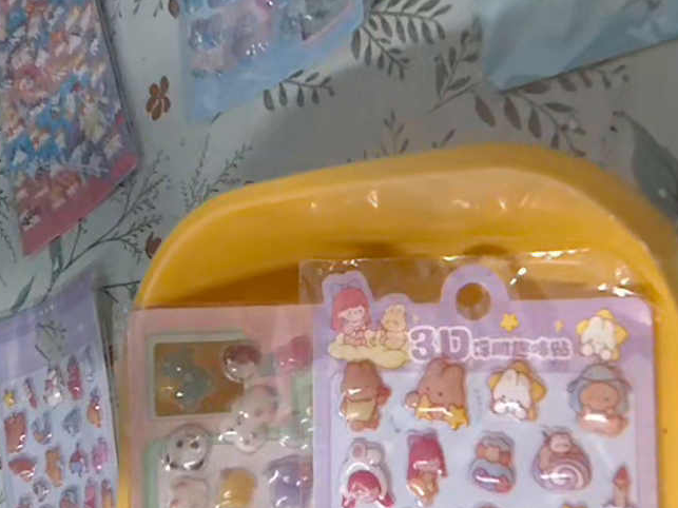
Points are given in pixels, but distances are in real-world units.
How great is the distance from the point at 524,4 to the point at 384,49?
5.1cm

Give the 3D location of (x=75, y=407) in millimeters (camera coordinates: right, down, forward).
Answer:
(-123, 68, 335)

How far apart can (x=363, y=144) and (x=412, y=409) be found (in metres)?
0.11

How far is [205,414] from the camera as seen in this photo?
0.617ft

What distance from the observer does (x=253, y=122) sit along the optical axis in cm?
28.2

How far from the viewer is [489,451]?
6.16 inches

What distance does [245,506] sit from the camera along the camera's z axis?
18.4 cm

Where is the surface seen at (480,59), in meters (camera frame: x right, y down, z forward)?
(0.045, -0.056, 0.226)

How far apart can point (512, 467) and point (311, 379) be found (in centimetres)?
5.5

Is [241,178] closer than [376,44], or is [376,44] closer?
[376,44]

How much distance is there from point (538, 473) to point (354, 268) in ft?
0.21

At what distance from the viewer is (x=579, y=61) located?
0.20 m

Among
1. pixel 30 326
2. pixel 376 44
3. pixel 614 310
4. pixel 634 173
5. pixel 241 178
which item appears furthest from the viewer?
pixel 30 326

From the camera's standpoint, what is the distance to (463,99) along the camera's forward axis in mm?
227

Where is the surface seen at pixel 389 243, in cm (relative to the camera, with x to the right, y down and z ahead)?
(1.3, -0.2, 17.6)

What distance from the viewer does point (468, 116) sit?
0.23 metres

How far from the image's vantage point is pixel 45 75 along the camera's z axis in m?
0.37

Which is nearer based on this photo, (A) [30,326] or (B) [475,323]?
(B) [475,323]

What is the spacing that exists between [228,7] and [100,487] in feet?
0.66

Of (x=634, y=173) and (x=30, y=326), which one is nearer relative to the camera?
(x=634, y=173)

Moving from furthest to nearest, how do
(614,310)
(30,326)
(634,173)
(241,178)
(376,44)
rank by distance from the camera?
(30,326) > (241,178) > (376,44) > (634,173) > (614,310)

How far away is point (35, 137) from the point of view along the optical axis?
1.215 feet

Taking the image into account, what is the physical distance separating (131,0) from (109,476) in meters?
0.20
